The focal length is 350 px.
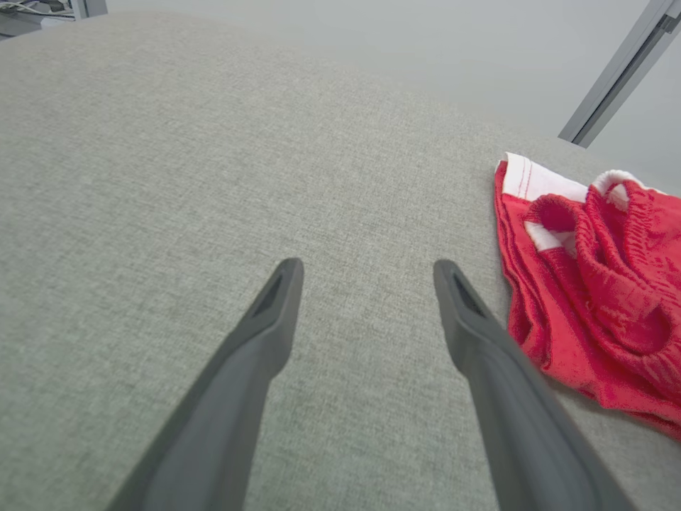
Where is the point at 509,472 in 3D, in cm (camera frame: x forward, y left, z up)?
(5.9, -3.0, -3.8)

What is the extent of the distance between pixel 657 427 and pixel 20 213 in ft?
0.976

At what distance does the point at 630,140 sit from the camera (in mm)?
574

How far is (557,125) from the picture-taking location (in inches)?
23.43

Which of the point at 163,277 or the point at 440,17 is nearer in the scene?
the point at 163,277

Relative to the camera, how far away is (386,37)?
0.595 meters

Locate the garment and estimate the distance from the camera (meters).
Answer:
[636, 299], 0.131 meters

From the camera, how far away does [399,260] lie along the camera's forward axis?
176mm

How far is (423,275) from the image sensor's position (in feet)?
0.569

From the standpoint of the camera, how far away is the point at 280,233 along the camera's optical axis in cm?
17.6

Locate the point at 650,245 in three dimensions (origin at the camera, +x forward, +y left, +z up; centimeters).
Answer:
(17.0, -17.0, 0.5)

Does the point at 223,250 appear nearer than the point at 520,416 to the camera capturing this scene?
No

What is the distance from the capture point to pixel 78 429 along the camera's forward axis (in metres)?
0.118

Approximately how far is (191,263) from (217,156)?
0.079 metres

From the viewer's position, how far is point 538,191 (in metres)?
0.215

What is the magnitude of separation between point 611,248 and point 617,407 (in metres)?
0.074

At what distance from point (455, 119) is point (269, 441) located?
29.6 cm

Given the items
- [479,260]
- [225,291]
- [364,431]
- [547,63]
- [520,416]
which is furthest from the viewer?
[547,63]
